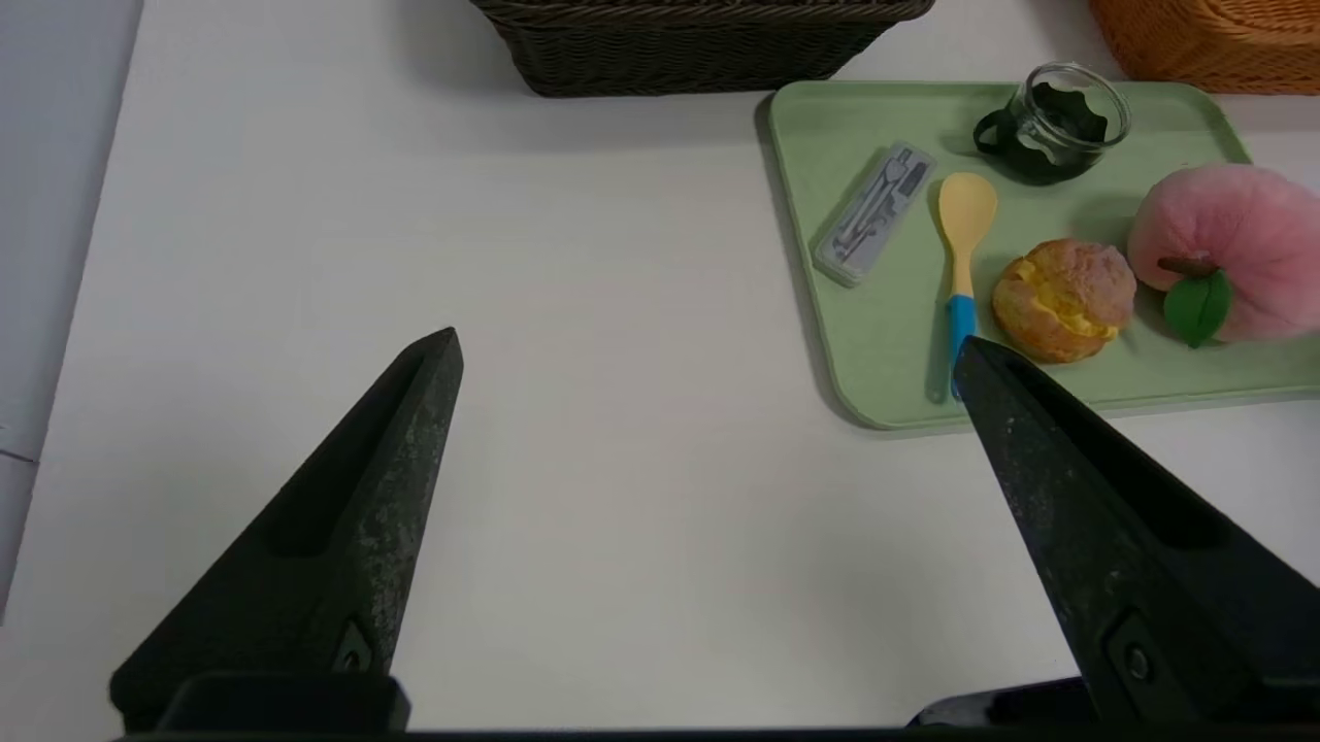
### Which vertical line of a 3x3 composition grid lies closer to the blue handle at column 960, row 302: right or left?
right

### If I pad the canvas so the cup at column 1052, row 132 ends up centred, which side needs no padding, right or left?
left

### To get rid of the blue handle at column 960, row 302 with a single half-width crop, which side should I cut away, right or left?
right

